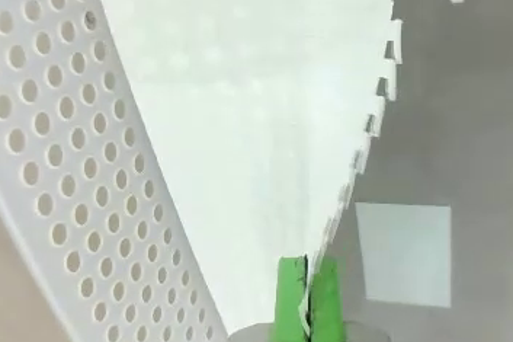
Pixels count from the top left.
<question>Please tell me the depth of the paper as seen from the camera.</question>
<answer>Looks like 0.190 m.</answer>
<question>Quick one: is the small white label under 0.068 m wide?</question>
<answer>yes</answer>
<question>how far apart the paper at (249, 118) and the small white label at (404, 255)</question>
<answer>That's roughly 0.079 m.</answer>
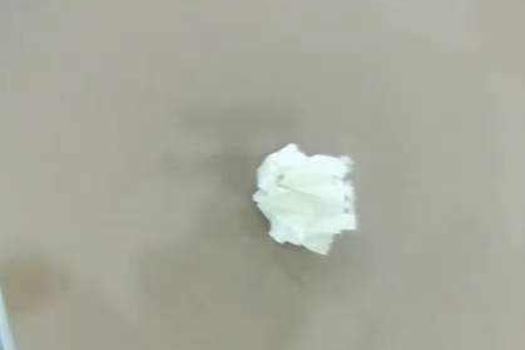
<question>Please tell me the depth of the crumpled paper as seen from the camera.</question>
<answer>Looks like 0.289 m.</answer>
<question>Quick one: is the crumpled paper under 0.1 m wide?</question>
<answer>yes</answer>
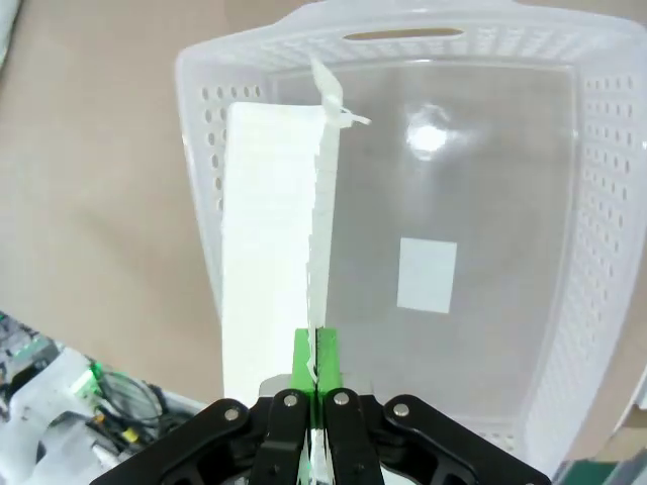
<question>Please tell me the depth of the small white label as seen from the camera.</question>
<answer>Looks like 0.229 m.</answer>
